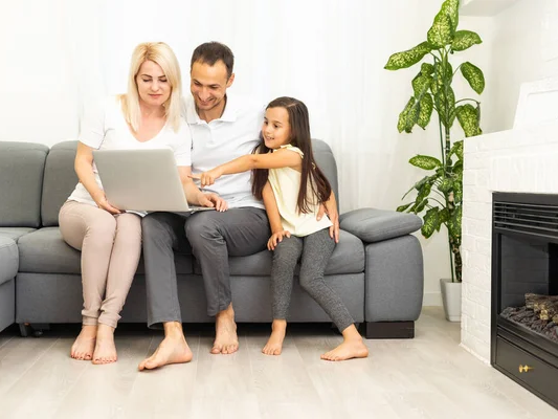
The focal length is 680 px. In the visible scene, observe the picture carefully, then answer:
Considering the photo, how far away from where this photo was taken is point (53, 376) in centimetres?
220

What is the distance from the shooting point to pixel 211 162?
2806mm

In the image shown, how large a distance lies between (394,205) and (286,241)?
1161 millimetres

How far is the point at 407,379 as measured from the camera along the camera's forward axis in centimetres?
220

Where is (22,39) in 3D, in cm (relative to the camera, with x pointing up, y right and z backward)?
(86, -130, -345)

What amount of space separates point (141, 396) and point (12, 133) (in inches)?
78.2

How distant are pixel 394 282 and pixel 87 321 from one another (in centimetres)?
120

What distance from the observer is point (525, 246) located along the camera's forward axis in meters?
2.31

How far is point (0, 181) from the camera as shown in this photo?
125 inches

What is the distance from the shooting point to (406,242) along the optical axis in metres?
2.77

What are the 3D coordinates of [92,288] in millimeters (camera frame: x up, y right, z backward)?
(-280, -661, -2418)

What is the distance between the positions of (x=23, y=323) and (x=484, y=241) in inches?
71.2

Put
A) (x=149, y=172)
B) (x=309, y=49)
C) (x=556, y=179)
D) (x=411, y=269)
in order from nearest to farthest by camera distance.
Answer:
1. (x=556, y=179)
2. (x=149, y=172)
3. (x=411, y=269)
4. (x=309, y=49)

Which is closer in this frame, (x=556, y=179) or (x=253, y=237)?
(x=556, y=179)

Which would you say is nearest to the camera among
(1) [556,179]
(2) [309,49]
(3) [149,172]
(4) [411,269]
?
(1) [556,179]

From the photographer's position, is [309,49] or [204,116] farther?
[309,49]

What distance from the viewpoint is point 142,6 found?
346 centimetres

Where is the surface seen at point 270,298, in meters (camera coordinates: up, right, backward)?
(-0.35, -0.03, -2.73)

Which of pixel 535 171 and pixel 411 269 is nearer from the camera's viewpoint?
pixel 535 171

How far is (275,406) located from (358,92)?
2.05 metres

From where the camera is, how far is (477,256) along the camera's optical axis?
2480mm

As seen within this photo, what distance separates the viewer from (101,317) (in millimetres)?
2396

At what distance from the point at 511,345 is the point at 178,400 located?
1.08 m
